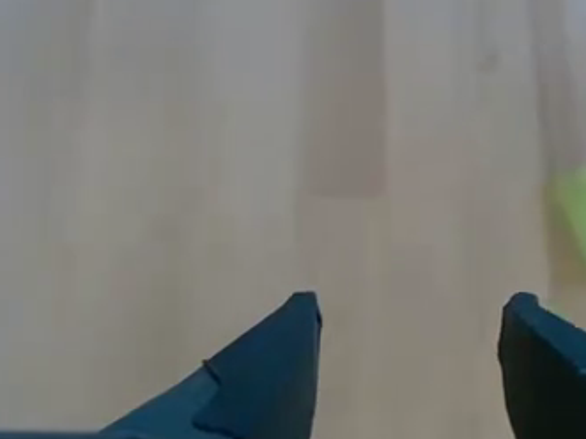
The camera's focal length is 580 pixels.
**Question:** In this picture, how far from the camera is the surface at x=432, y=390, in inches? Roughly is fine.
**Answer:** ~11 inches

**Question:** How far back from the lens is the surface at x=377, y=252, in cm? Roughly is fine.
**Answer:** ~28 centimetres

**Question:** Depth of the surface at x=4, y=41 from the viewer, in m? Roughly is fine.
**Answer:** ~0.25 metres

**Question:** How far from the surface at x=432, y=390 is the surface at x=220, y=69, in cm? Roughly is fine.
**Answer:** ~18 centimetres

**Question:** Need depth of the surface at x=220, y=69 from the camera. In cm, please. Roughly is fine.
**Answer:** ~28 centimetres

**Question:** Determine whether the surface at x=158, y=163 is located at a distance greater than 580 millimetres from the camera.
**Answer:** No

